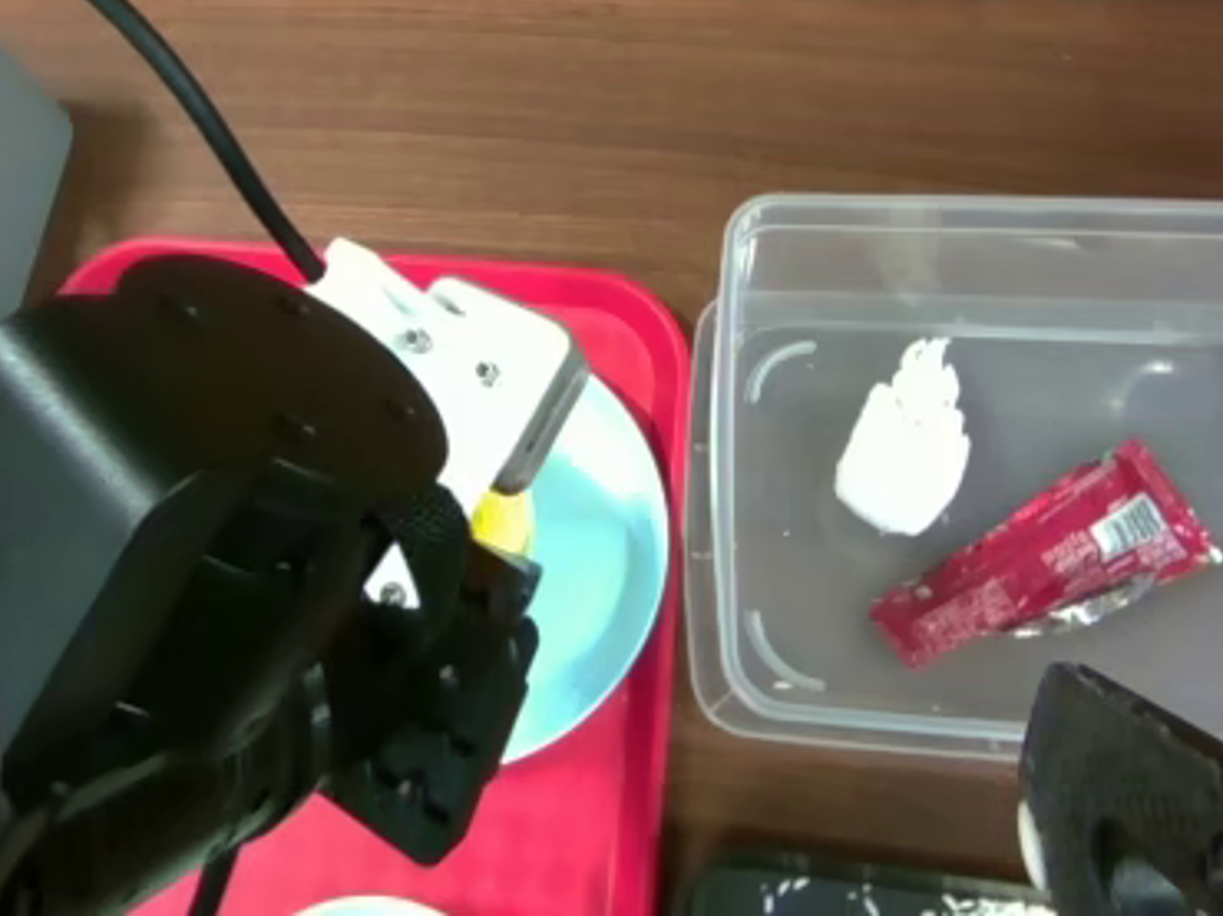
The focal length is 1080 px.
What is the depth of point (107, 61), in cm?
58.5
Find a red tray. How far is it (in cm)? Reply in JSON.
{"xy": [560, 851], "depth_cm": 40.5}
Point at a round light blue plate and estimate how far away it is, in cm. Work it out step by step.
Pixel: (596, 484)
Endpoints: (580, 723), (613, 393)
Apparent span = √((613 − 580)² + (723 − 393)²) = 332 px
True span ≈ 13.3 cm
Distance from the camera = focal length × true span ÷ apparent span = 1080 × 13.3 ÷ 332 = 43.3 cm
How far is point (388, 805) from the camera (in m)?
0.248
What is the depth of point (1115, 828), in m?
0.082
